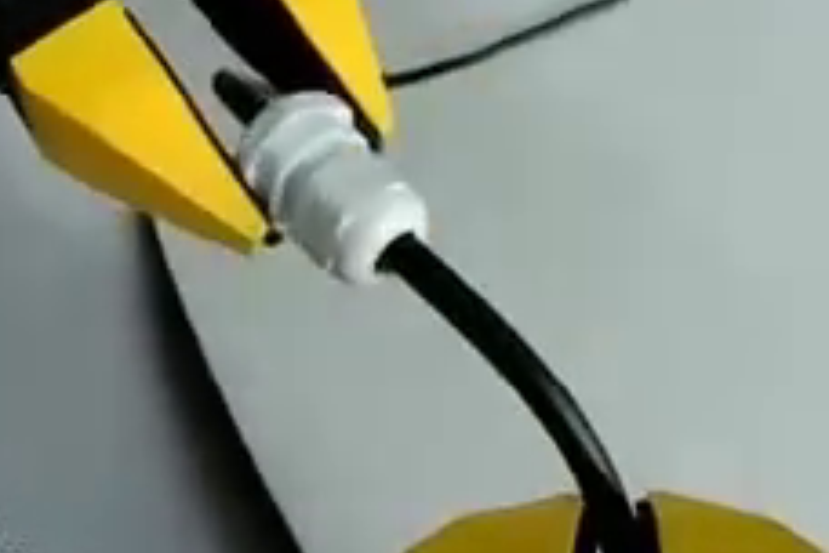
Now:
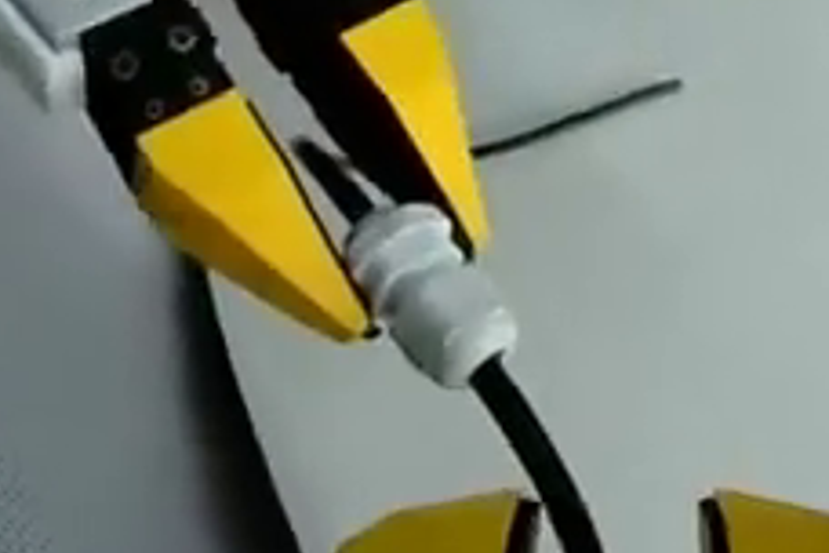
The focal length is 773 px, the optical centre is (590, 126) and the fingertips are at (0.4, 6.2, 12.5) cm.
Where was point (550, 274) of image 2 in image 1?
[491, 188]
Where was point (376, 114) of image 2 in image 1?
[263, 7]
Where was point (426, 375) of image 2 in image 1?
[330, 273]
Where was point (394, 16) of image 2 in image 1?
out of view
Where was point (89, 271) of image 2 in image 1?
[53, 276]
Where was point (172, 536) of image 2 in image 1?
[167, 537]
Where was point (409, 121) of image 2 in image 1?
[297, 10]
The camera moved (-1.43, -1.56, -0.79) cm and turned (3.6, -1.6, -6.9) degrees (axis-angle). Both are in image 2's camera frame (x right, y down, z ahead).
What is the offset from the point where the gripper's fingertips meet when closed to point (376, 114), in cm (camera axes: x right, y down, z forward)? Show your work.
Same point in image 1: (263, 7)
Lens distortion: too large to triangulate
Estimated depth ≈ 13.9 cm
Right of the camera ≈ -4.0 cm
Down from the camera ≈ -0.2 cm
Offset = (right, down, depth) - fingertips = (-4.0, -0.2, 13.9) - (0.4, 6.2, 12.5) = (-4.4, -6.4, 1.4) cm
Between the fingers? no
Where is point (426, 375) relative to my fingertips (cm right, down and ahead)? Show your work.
Same point in image 1: (330, 273)
Lens distortion: too large to triangulate
Estimated depth ≈ 11.3 cm
Right of the camera ≈ -2.5 cm
Down from the camera ≈ 3.8 cm
Offset = (right, down, depth) - fingertips = (-2.5, 3.8, 11.3) - (0.4, 6.2, 12.5) = (-2.9, -2.4, -1.2) cm
Between the fingers? no
